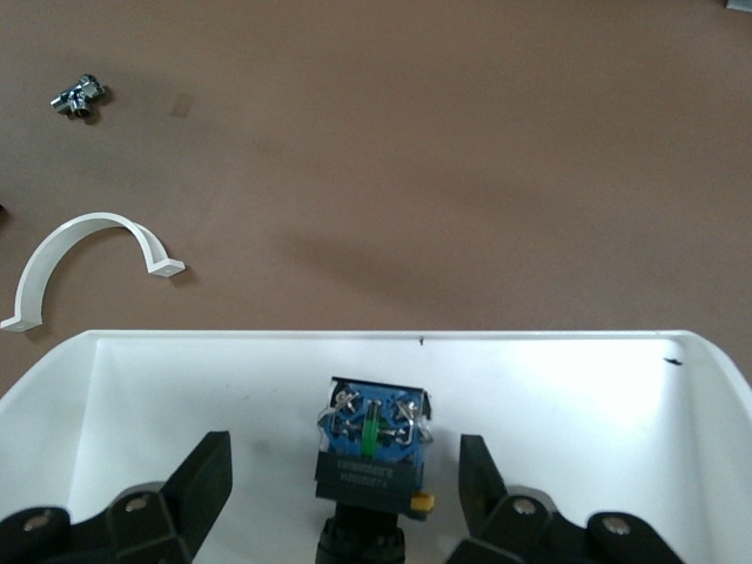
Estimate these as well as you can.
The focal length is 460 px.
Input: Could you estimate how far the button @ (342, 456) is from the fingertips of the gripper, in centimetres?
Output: 1.1
